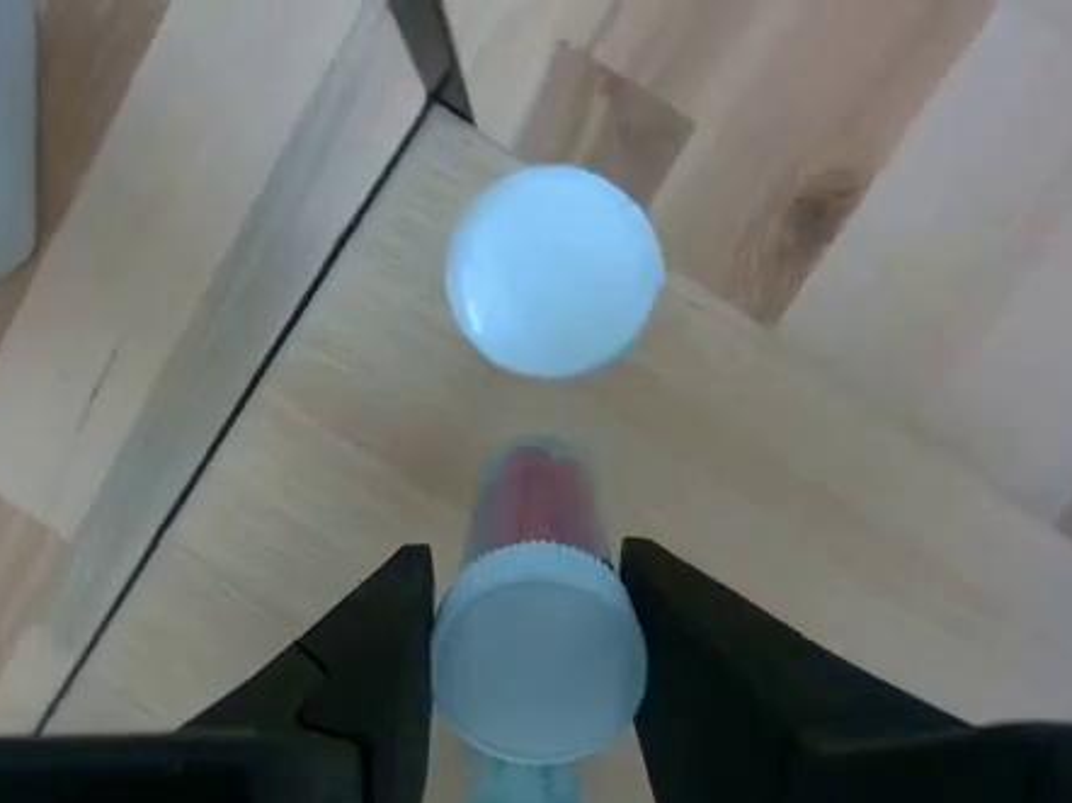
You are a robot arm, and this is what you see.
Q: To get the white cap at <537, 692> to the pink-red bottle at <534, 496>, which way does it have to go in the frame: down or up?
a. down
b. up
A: b
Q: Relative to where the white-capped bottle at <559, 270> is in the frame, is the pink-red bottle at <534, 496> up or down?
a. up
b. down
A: b
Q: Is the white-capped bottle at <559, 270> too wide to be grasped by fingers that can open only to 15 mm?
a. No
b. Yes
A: b
